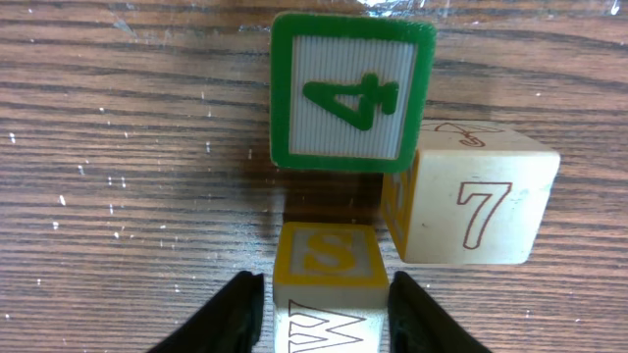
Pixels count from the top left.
Operator: Tell me how much more distant the spot at pixel 101,335 is than the spot at pixel 383,127. Give it in inches.
Robot: roughly 2.5 in
Operator: If you measured straight from the spot at pixel 527,270 to the spot at pixel 383,127 with a ruler, what would you get in inches?
Robot: roughly 3.6 in
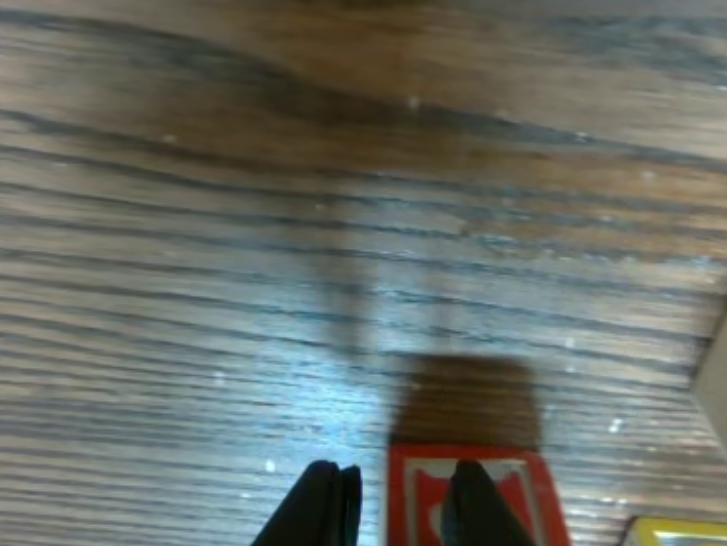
Operator: If you measured straight from the spot at pixel 636,162 to the spot at pixel 336,143 with a ruler, what would you get in inches?
Robot: roughly 1.7 in
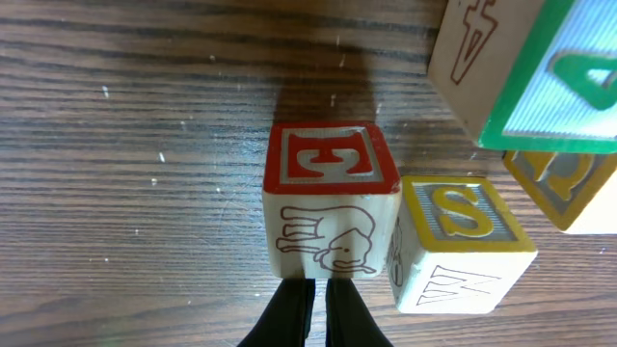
Operator: If you measured straight from the spot at pixel 147,25 to the spot at pixel 76,65 with a ruler, what would you get in inches?
Robot: roughly 0.9 in
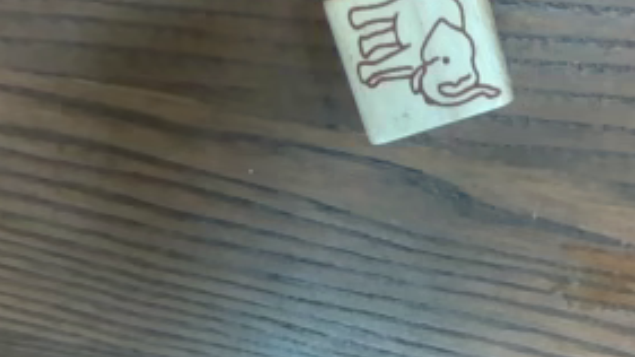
Operator: If you measured straight from the spot at pixel 294,152 to the spot at pixel 633,39 with a ruler, what would you get in inches?
Robot: roughly 3.3 in
